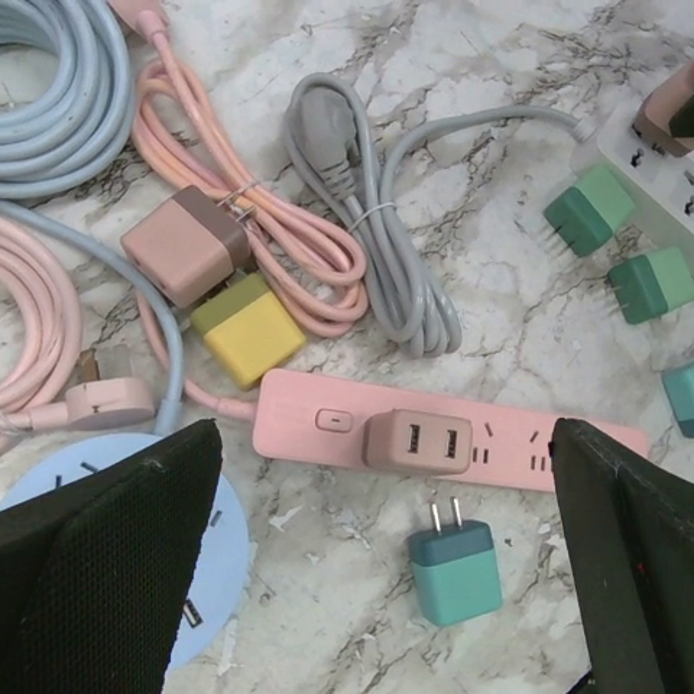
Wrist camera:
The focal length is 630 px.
Query: Counting the pink power strip at (314, 408) and the white power strip at (688, 216), how many lie further left in the image than the white power strip at (688, 216): none or one?
Result: One
Query: Would a sideways shift to the camera's left take the gripper toward or away from the white power strip at (688, 216)?
Result: Away from
